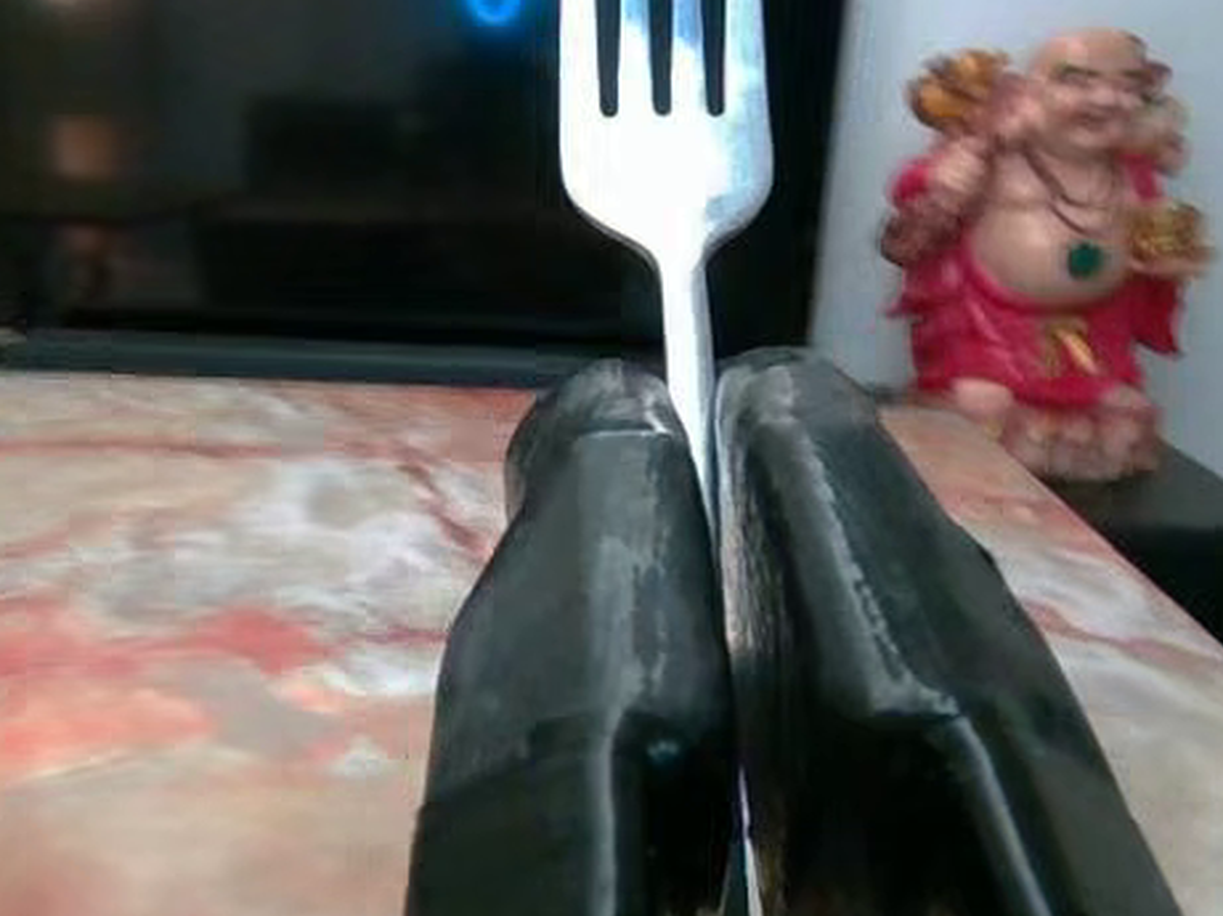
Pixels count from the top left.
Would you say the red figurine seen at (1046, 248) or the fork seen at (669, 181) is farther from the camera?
The red figurine.

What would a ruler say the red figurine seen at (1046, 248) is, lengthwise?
443 mm.

